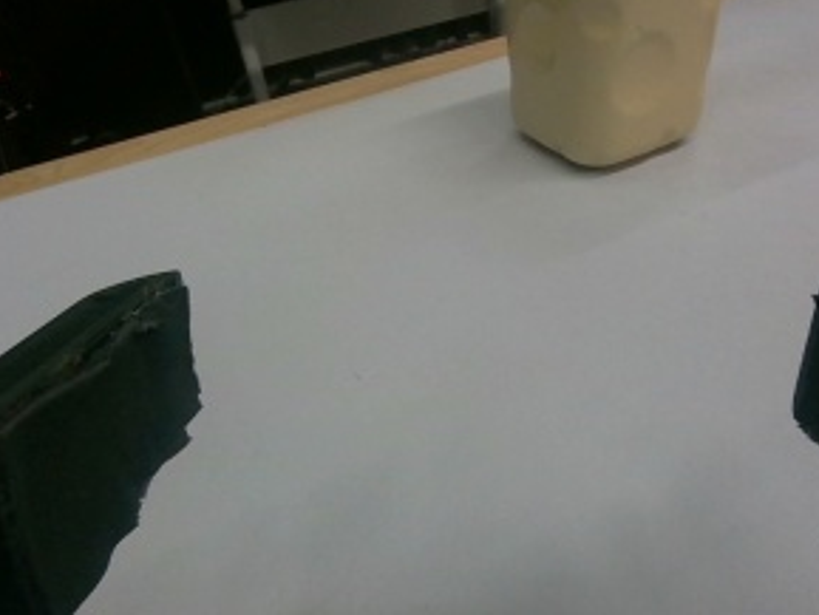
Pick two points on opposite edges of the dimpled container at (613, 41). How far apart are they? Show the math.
True span ≈ 9.7 cm
Edges: (508, 52), (709, 52)
Apparent span = 709 - 508 = 201 px
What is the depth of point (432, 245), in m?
0.283
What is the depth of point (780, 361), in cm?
20.8
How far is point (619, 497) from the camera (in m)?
0.176
